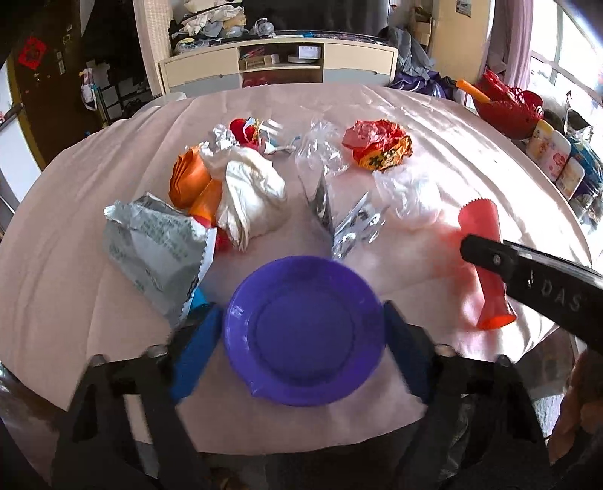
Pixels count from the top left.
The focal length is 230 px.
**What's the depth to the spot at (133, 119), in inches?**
Depth: 12.9 inches.

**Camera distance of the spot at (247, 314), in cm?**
That's 11.4 centimeters.

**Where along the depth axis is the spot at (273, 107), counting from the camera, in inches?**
Around 11.6 inches.

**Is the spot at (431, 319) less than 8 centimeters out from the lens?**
Nope.

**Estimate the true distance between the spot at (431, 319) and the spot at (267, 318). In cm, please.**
Estimated: 9.3 centimeters.

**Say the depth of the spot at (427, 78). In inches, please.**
About 45.1 inches.

